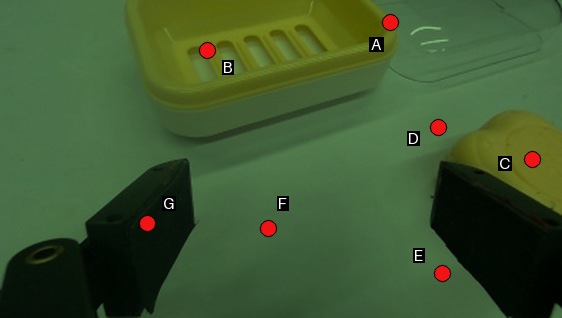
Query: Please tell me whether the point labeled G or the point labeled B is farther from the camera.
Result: The point labeled B, by depth.
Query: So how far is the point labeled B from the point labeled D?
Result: Around 13.9cm, point to point.
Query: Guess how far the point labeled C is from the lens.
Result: Estimated at 11.8cm.
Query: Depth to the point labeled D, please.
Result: Estimated at 17.1cm.
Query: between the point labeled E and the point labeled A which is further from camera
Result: The point labeled A is more distant.
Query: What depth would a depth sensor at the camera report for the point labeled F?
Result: I'd say 13.4cm.
